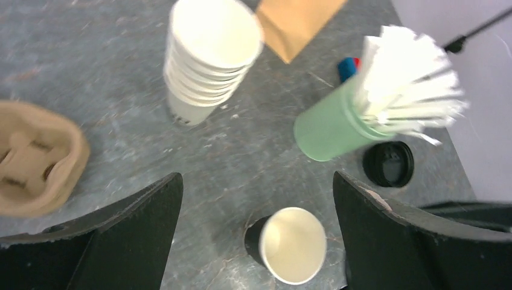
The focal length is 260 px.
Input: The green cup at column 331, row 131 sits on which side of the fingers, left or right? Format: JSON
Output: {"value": "right"}
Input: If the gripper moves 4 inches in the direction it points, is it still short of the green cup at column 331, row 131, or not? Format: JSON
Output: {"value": true}
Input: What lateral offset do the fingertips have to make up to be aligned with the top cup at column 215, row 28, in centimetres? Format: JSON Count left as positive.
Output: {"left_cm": 4.1}
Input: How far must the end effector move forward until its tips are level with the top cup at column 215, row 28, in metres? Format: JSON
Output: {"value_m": 0.172}
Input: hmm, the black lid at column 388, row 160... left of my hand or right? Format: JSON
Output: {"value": "right"}
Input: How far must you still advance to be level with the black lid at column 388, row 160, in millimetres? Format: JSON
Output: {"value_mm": 215}
